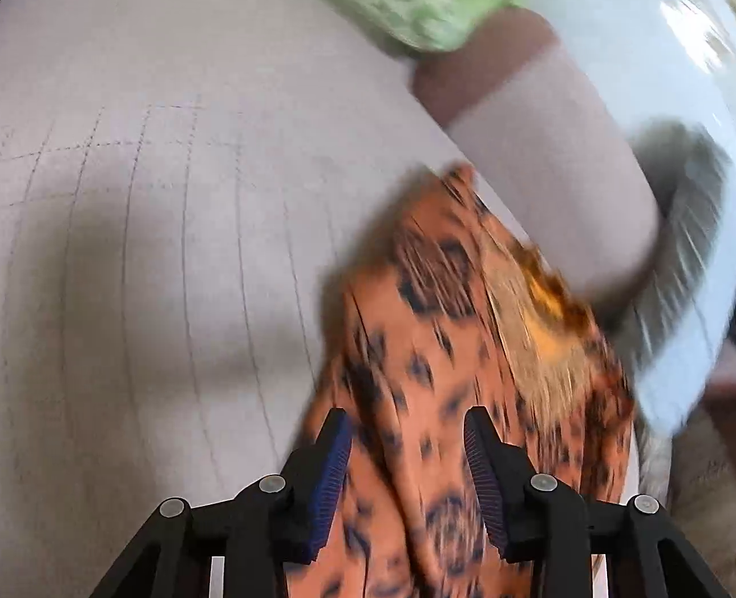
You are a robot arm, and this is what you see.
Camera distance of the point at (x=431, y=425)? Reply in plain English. Maybe 213 millimetres.
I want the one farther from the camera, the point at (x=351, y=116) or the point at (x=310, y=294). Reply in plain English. The point at (x=351, y=116) is farther.
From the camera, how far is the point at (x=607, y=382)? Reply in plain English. Roughly 440 millimetres.
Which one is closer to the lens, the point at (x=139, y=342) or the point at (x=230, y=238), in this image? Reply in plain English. The closer one is the point at (x=139, y=342).
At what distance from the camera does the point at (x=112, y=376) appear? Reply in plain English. Looks like 134 millimetres.
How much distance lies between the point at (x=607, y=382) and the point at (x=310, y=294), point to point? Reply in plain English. About 476 millimetres apart.
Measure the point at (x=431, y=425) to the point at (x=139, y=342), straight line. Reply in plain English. Best guess: 179 millimetres.
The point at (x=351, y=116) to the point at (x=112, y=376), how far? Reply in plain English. The distance is about 302 millimetres.
